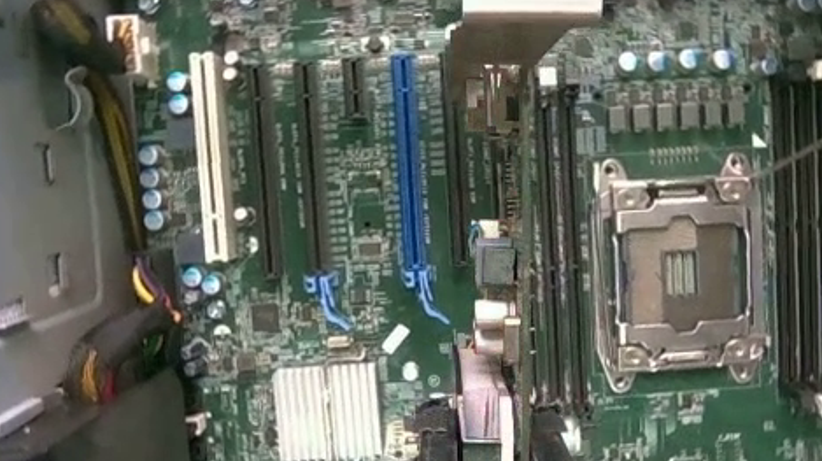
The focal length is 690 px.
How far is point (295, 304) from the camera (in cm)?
29.9
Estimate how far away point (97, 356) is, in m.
0.229
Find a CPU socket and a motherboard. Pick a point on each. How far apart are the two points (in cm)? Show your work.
CPU socket: at (673, 244), depth ≈ 30.1 cm
Motherboard: at (319, 179), depth ≈ 29.6 cm
Gap in the image plane ≈ 15.6 cm
Depth gap = 30.1 − 29.6 = 0.5 cm
Distance = √(gap in the image plane² + depth gap²) = √(15.6² + 0.5²) = 15.6 cm
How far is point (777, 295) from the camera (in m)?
0.306
